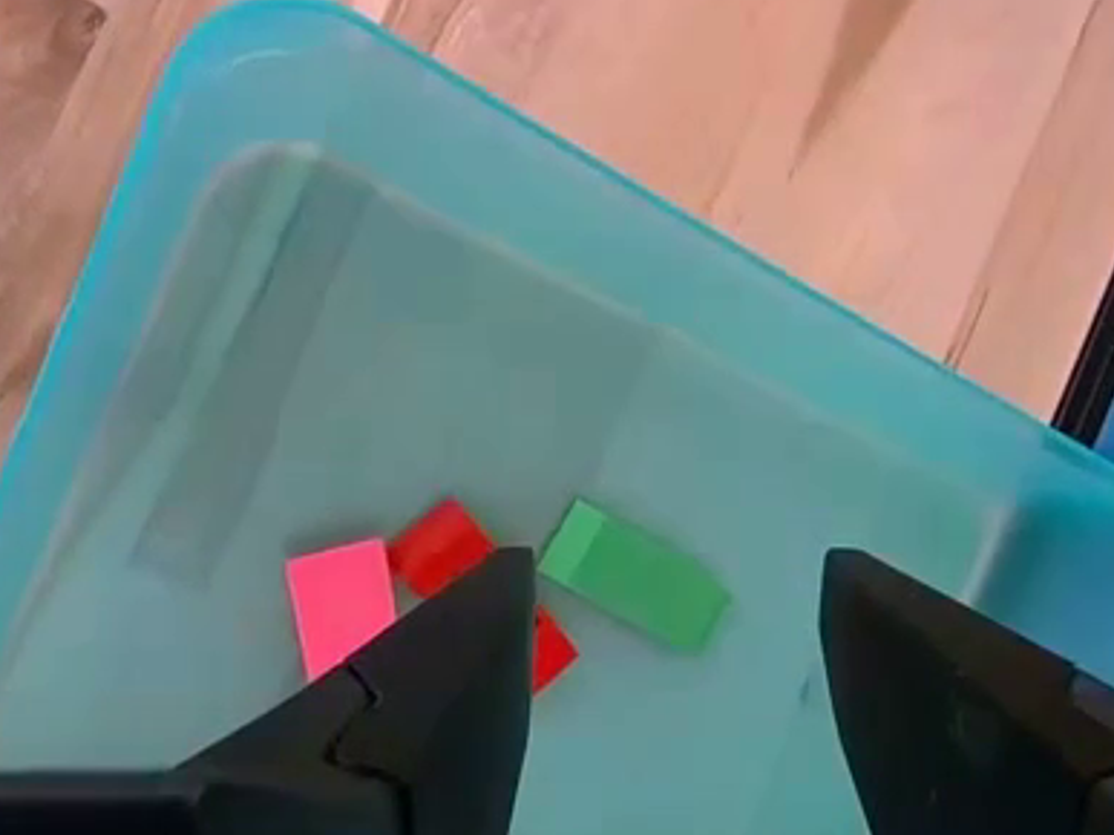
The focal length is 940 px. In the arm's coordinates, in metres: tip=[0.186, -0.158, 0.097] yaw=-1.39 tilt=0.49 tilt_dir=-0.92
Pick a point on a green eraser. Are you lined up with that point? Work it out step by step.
Green eraser: pixel (605, 560)
Spot straight below the gripper: (436, 458)
Offset right in the image ≈ 0.040 m
Offset up in the image ≈ -0.028 m
Image right, in the arm's axes = (cos(yaw), sin(yaw)) = (cos(-1.39), sin(-1.39)) = (0.180, -0.984)
Image up, in the arm's axes = (-sin(yaw), cos(yaw)) = (0.984, 0.180)
Move = offset right × image right + offset up × image up = 0.040 × (0.180, -0.984) + (-0.028) × (0.984, 0.180) = (-0.020, -0.044) m
Goal = tip + move = (0.186, -0.158) + (-0.020, -0.044) = (0.166, -0.202) m
Distance to move = √((-0.020)² + (-0.044)²) = 0.048 m
Lined up (within 0.02 m)? 0.048 ≥ 0.02, so no
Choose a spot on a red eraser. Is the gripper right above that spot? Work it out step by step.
Red eraser: pixel (438, 551)
Spot straight below the gripper: (436, 458)
Offset right in the image ≈ -0.002 m
Offset up in the image ≈ -0.021 m
Image right, in the arm's axes = (cos(yaw), sin(yaw)) = (cos(-1.39), sin(-1.39)) = (0.180, -0.984)
Image up, in the arm's axes = (-sin(yaw), cos(yaw)) = (0.984, 0.180)
Move = offset right × image right + offset up × image up = -0.002 × (0.180, -0.984) + (-0.021) × (0.984, 0.180) = (-0.021, -0.002) m
Goal = tip + move = (0.186, -0.158) + (-0.021, -0.002) = (0.165, -0.160) m
Distance to move = √((-0.021)² + (-0.002)²) = 0.021 m
Lined up (within 0.02 m)? 0.021 ≥ 0.02, so no
